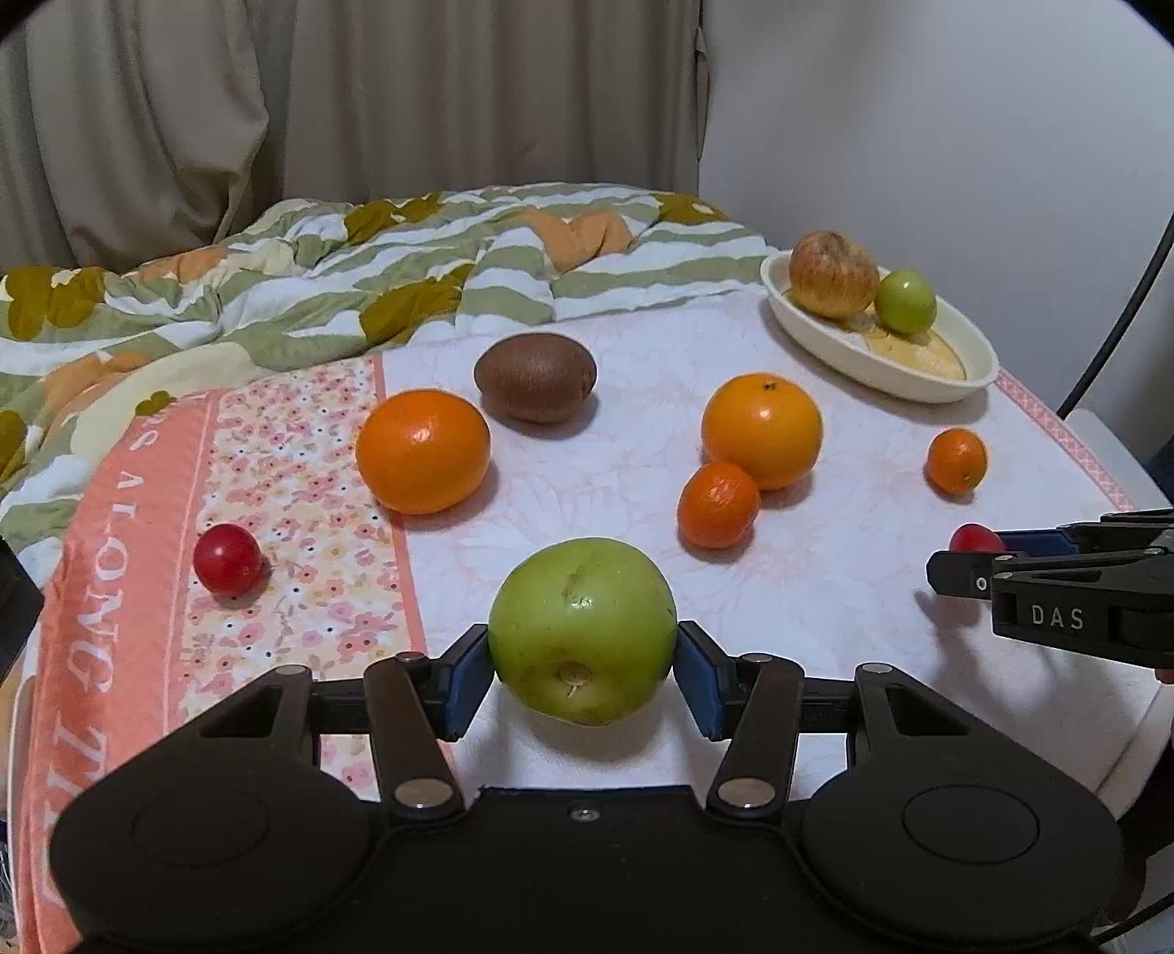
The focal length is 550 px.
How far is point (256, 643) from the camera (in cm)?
18.5
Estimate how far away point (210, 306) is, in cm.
68.9
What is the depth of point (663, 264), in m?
0.857
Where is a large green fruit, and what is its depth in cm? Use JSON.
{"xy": [582, 630], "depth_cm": 12.5}
